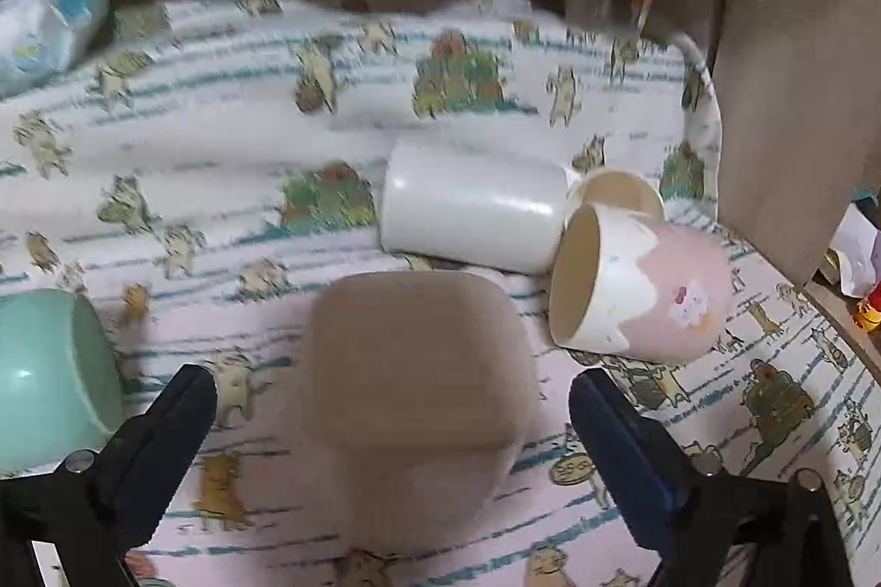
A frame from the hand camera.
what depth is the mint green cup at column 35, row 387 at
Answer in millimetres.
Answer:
Roughly 129 mm from the viewpoint.
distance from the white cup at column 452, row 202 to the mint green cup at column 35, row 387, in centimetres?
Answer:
approx 24 cm
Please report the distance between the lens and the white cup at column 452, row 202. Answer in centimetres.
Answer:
Somewhere near 26 cm.
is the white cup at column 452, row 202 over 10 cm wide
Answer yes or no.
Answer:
No
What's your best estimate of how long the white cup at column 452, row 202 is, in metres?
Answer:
Around 0.11 m long.
